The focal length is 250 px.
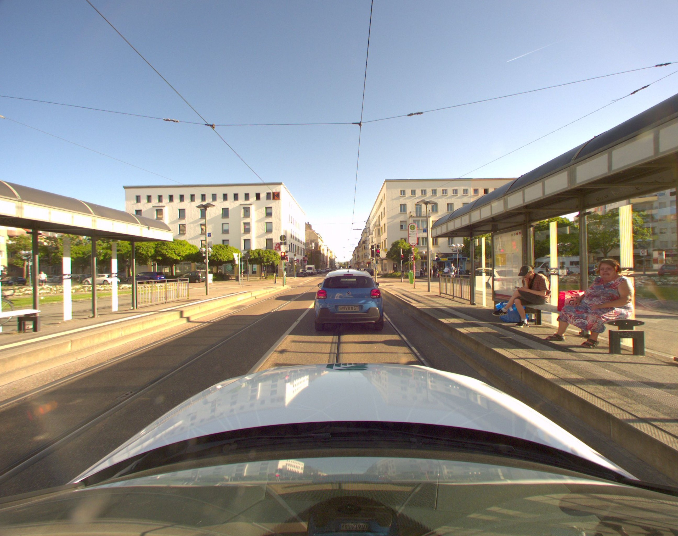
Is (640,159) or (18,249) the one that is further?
(18,249)

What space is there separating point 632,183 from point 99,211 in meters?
9.90

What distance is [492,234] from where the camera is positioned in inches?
277

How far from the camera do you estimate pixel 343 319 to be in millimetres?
5849

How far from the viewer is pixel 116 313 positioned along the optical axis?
7.70 metres

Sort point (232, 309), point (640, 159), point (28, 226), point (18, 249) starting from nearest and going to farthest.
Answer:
point (640, 159)
point (28, 226)
point (232, 309)
point (18, 249)

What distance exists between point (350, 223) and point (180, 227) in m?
42.6

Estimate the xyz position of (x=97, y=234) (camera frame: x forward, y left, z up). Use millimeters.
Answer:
(7190, 6981, 889)

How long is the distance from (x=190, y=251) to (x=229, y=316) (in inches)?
1485

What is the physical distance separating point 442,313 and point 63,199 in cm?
896

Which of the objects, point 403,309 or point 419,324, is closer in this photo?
point 419,324

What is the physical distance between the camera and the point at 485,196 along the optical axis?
217 inches

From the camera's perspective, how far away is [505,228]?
21.9ft

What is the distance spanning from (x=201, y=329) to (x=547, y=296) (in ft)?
26.4

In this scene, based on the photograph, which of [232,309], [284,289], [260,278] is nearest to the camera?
[232,309]

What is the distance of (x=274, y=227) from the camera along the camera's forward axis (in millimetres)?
48492

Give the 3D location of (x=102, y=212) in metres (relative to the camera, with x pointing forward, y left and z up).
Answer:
(6.19, 5.88, 1.30)

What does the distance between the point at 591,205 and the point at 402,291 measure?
8519 mm

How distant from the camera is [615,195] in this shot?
3.97 meters

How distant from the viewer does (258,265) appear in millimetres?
48350

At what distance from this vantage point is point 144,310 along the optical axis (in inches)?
318

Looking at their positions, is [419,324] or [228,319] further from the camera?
[228,319]

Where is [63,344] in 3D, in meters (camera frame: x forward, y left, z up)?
(4.46, 4.94, -1.35)
